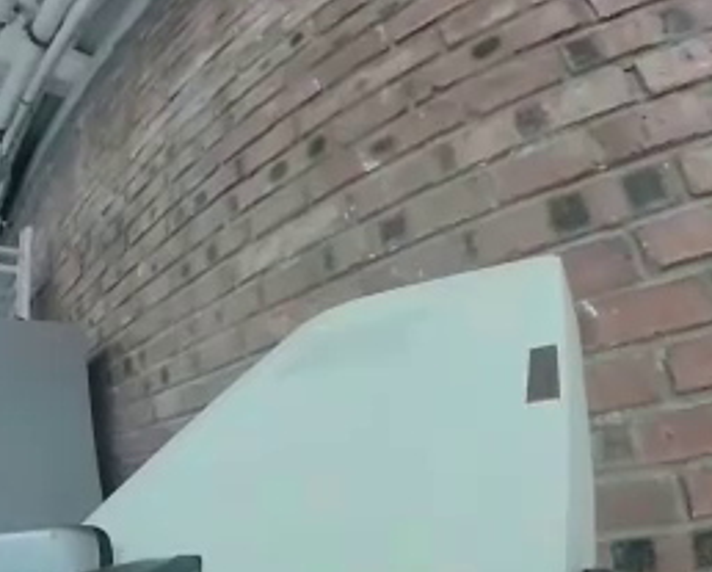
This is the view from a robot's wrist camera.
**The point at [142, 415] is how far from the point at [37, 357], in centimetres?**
about 27.3cm

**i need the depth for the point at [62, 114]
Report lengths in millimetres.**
about 1589mm

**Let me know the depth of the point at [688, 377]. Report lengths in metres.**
about 0.304m

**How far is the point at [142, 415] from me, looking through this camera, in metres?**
about 0.824m

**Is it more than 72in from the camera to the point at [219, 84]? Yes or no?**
no

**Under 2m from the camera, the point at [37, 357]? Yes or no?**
yes

